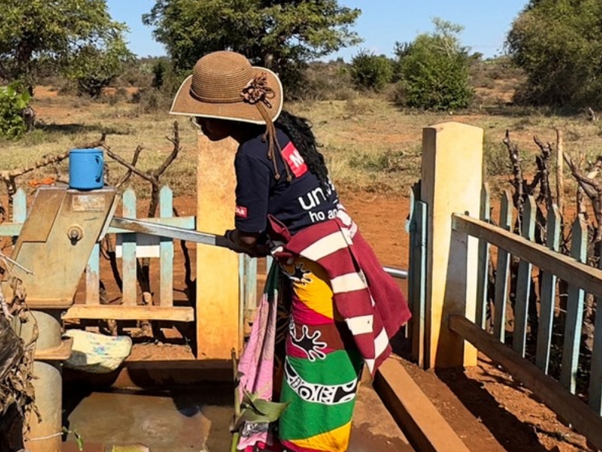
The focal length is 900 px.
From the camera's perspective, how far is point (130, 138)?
59.1 ft

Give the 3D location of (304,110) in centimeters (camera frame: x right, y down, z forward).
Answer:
(10, -337, 2635)

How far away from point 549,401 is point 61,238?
1800mm

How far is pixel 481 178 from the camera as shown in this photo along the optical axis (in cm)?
416

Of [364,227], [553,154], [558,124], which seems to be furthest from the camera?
[558,124]

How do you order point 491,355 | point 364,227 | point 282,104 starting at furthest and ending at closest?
point 364,227 > point 491,355 > point 282,104

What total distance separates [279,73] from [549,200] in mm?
22824

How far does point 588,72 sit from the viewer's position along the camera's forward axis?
29.7 metres

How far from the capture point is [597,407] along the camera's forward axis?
9.80ft

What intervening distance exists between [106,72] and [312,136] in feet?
65.0

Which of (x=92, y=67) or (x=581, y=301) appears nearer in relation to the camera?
(x=581, y=301)

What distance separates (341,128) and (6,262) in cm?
1926

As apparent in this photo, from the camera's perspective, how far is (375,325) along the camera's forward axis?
8.71ft

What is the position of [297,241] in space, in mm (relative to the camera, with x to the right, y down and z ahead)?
(-7, 45, 2582)

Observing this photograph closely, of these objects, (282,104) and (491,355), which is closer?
(282,104)

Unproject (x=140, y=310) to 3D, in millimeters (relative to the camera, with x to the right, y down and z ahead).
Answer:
(-755, 398, 4334)

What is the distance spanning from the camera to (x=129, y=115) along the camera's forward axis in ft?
85.6

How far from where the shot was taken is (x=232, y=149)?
4096 millimetres

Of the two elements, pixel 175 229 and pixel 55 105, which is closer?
pixel 175 229

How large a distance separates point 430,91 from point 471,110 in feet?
5.08

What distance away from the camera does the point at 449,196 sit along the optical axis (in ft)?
13.0

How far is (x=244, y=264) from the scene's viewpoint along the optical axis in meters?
4.48

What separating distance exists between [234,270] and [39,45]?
698 inches
